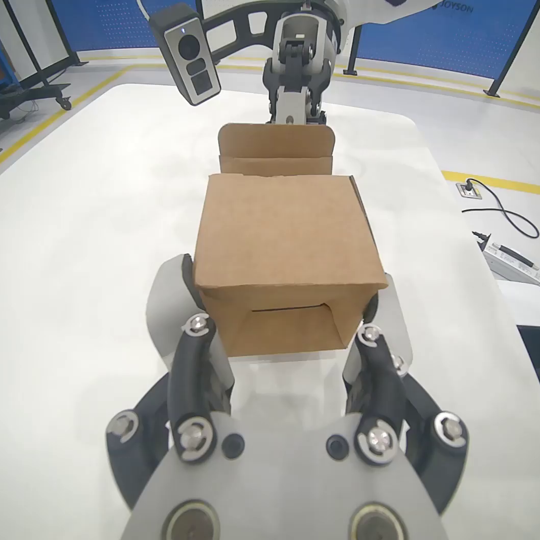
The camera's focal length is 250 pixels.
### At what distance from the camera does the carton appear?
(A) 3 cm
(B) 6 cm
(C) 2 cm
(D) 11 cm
D

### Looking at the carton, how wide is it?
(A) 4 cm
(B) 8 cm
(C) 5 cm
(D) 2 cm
B

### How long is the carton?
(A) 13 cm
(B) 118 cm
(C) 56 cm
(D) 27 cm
A

